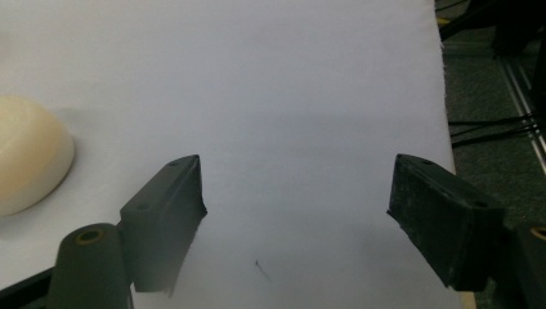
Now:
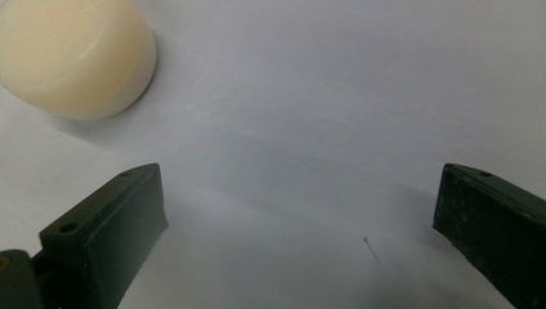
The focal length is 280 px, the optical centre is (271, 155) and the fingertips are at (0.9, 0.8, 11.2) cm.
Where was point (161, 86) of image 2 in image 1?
[76, 177]
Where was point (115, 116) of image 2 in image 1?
[25, 210]
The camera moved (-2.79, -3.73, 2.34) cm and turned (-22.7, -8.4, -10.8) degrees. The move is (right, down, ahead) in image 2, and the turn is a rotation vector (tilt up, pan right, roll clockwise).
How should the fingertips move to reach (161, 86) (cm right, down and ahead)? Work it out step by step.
Same point in image 1: (76, 177)
Lens distortion: small
Without the rotation = (76, 177) rotated by (22.7, 8.4, 10.8) degrees = (130, 33)
Parallax in y = 33 - 86 = -53 px
Pixels from centre = 33 - 155 = -122 px
Depth = (focal length × move down - pixels from centre × move ahead) / parallax = (280 × (-3.73) - (-122) × 2.34) / (-53) = (-1044.4 - (-285.48)) / (-53) = -758.92 / (-53) = 14.3 cm
Right of the camera = (x - centre x) × depth / focal length = (161 - 271) × 14.3 / 280 = -5.6 cm
Down from the camera = (y - centre y) × depth / focal length = (86 - 155) × 14.3 / 280 = -3.5 cm
From the fingertips = (right, down, depth) - fingertips = (-5.6, -3.5, 14.3) - (0.9, 0.8, 11.2) = (-6.5, -4.3, 3.1) cm
Between the fingers? no
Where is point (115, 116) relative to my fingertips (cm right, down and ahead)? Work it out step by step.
Same point in image 1: (25, 210)
Lens distortion: small
Without the rotation = (25, 210) rotated by (22.7, 8.4, 10.8) degrees = (88, 58)
Parallax in y = 58 - 116 = -58 px
Pixels from centre = 58 - 155 = -97 px
Depth = (focal length × move down - pixels from centre × move ahead) / parallax = (280 × (-3.73) - (-97) × 2.34) / (-58) = (-1044.4 - (-226.98)) / (-58) = -817.42 / (-58) = 14.1 cm
Right of the camera = (x - centre x) × depth / focal length = (115 - 271) × 14.1 / 280 = -7.9 cm
Down from the camera = (y - centre y) × depth / focal length = (116 - 155) × 14.1 / 280 = -2.0 cm
From the fingertips = (right, down, depth) - fingertips = (-7.9, -2.0, 14.1) - (0.9, 0.8, 11.2) = (-8.8, -2.8, 2.9) cm
Between the fingers? no
